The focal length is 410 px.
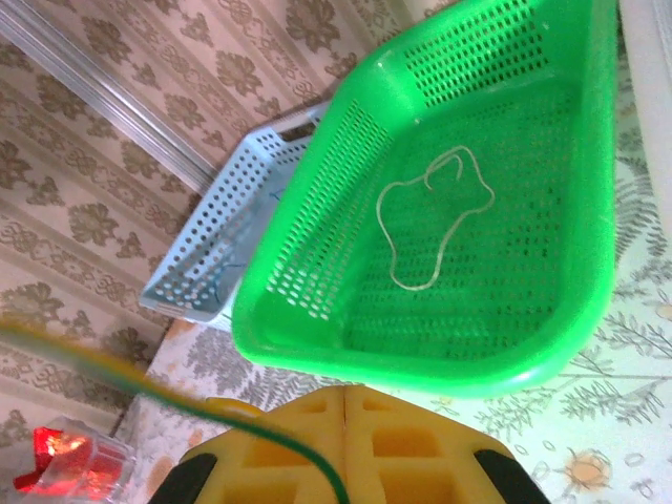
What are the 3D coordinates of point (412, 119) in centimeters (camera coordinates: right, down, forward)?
(8.7, -15.8, 48.8)

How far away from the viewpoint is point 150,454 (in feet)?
1.491

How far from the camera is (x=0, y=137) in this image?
1.771 ft

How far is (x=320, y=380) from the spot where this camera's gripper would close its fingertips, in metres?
0.282

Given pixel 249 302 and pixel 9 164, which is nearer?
pixel 249 302

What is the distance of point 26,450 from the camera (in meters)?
0.517

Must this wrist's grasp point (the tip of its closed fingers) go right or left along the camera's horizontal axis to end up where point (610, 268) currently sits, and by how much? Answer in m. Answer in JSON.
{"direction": "right", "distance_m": 0.113}

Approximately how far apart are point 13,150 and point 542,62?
0.657m

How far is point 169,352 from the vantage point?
561 millimetres

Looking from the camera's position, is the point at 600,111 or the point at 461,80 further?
the point at 461,80

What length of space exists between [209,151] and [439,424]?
720 mm

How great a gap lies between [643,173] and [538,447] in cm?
20.4

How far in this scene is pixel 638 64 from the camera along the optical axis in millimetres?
209

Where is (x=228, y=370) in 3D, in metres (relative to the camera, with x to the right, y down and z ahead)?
(-0.123, 0.132, 0.456)

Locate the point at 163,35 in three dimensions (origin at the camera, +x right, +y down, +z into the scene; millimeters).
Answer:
(-234, -288, 539)

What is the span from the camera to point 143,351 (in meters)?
0.642

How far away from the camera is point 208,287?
0.571m

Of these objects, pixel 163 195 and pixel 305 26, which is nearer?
pixel 305 26

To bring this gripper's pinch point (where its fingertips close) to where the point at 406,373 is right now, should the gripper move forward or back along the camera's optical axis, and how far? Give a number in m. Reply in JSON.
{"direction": "forward", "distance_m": 0.106}

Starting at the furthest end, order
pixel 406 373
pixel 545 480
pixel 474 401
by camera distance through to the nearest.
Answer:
pixel 474 401 > pixel 545 480 > pixel 406 373

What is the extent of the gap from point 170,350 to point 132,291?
142 millimetres

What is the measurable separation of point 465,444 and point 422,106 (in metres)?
0.466

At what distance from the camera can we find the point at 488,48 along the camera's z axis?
0.405m

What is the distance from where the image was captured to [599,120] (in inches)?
8.37

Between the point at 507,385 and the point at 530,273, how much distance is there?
146 mm

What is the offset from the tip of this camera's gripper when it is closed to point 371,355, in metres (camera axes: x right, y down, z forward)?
(0.016, 0.021, 0.132)

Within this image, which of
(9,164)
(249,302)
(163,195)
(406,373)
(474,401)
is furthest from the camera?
(163,195)
